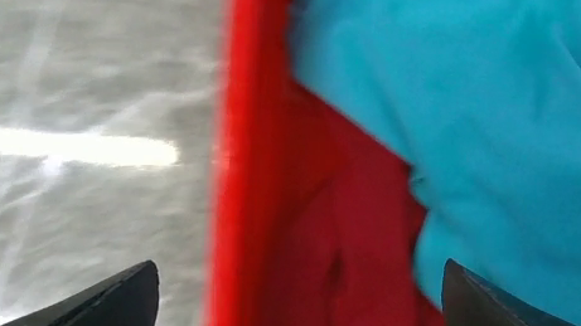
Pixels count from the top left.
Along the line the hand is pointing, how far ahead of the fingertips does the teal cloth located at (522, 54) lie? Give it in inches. 5.7 in from the fingertips.
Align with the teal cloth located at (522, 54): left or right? Right!
